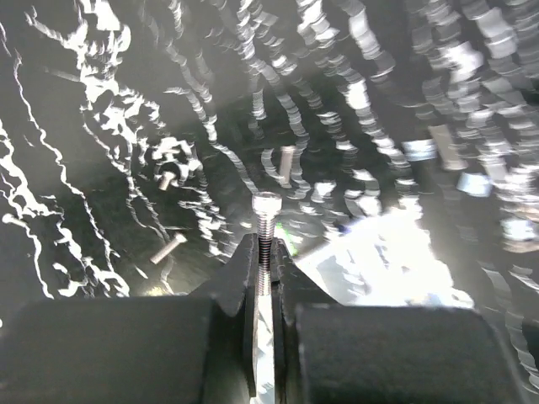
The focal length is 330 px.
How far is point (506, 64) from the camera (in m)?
0.351
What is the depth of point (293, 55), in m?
0.322
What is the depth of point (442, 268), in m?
0.327
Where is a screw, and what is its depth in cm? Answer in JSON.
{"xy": [178, 239], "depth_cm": 29.7}
